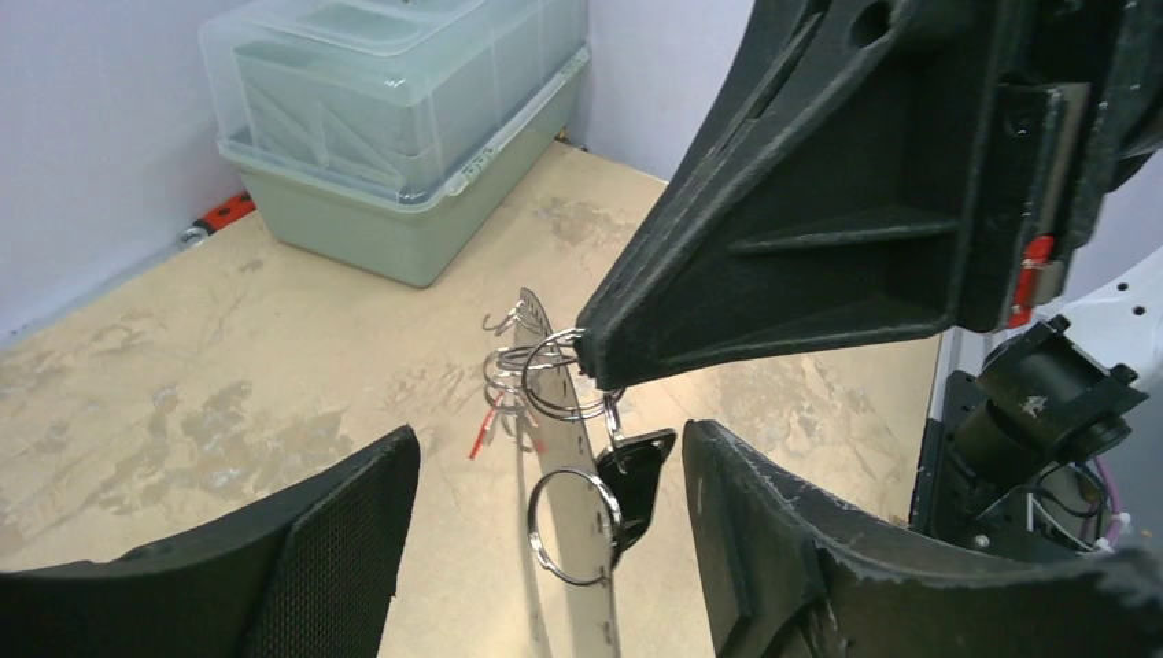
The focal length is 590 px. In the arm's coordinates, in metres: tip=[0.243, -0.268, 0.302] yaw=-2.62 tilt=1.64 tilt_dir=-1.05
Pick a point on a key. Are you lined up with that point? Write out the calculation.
Key: pixel (643, 451)
Spot straight below the gripper: (558, 430)
Offset right in the image ~ 0.017 m
Offset up in the image ~ -0.016 m
Image right, in the arm's axes = (cos(yaw), sin(yaw)) = (cos(-2.62), sin(-2.62)) = (-0.867, -0.498)
Image up, in the arm's axes = (-sin(yaw), cos(yaw)) = (0.498, -0.867)
Move = offset right * image right + offset up * image up = 0.017 * (-0.867, -0.498) + (-0.016) * (0.498, -0.867) = (-0.023, 0.005) m
New position = tip + move = (0.243, -0.268) + (-0.023, 0.005) = (0.220, -0.263) m
Distance to move = sqrt((-0.023)**2 + 0.005**2) = 0.024 m
Lined up (within 0.02 m)? 0.024 >= 0.02, so no
